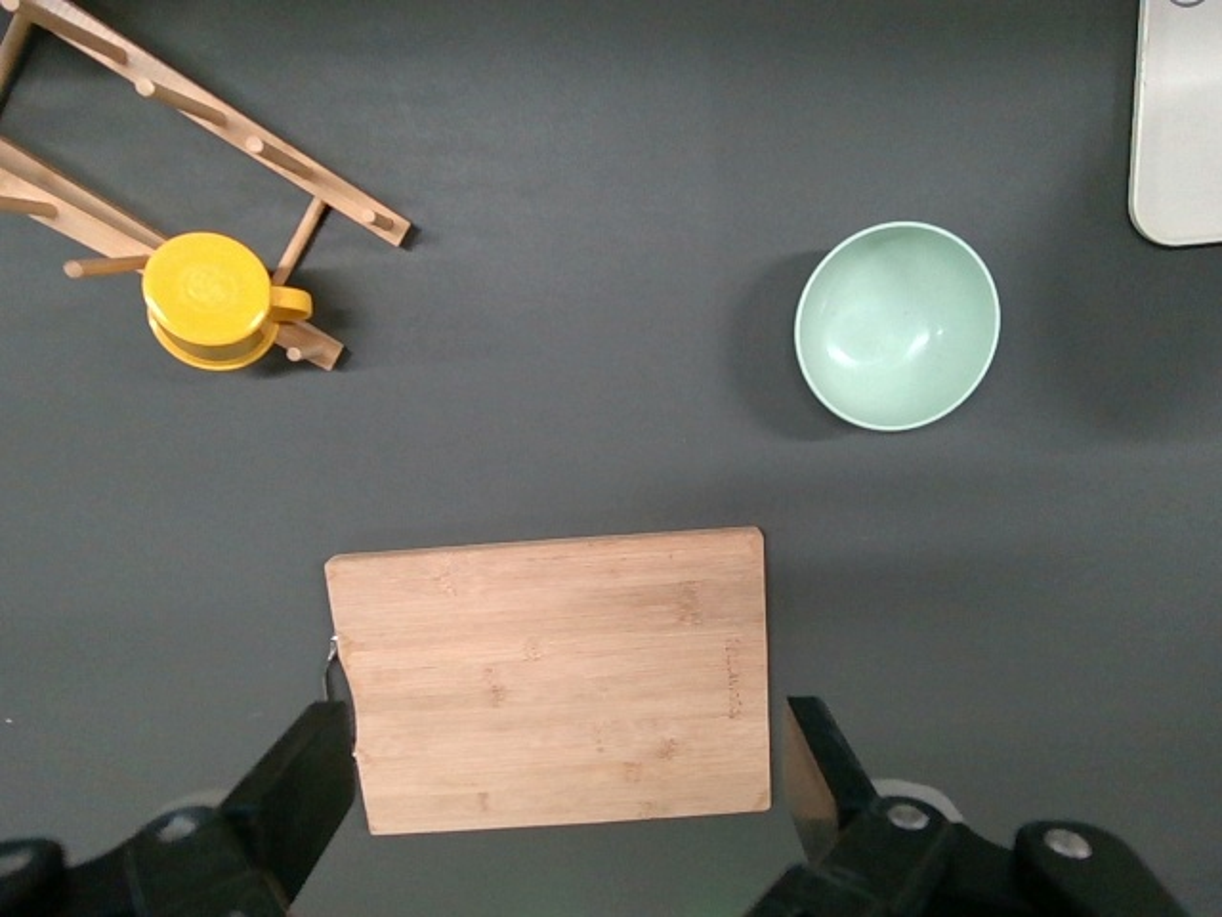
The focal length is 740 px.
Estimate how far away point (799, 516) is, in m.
0.57
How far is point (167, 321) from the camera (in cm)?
42.1
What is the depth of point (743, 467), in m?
0.56
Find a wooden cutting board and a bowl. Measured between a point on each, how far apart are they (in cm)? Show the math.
Wooden cutting board: pixel (579, 679), depth ≈ 57.8 cm
Bowl: pixel (898, 325), depth ≈ 52.7 cm
Offset in the image plane ≈ 35.2 cm
Depth offset = 57.8 − 52.7 = 5.1 cm
Straight-line distance = √(offset in the image plane² + depth offset²) = √(35.2² + 5.1²) = 35.6 cm
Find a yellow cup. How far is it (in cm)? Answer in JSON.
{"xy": [218, 310], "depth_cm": 43.2}
